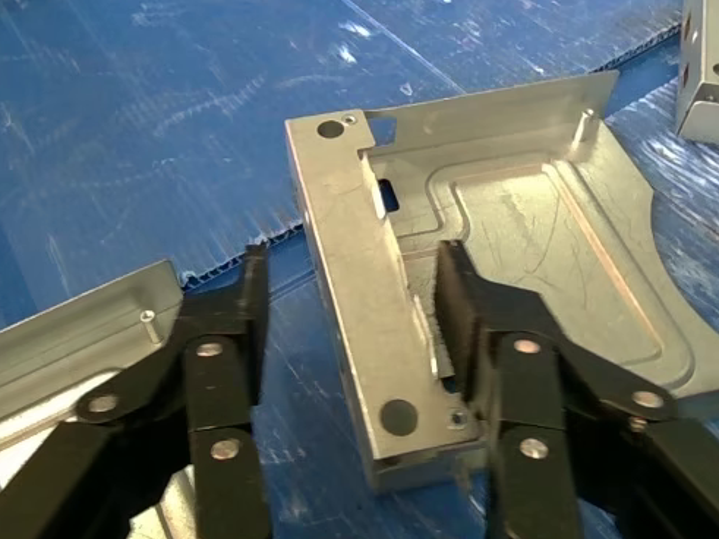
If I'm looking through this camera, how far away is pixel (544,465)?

About 9.2 cm.

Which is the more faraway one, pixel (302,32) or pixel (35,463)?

Pixel (302,32).

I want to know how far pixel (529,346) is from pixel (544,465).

About 3.1 cm.

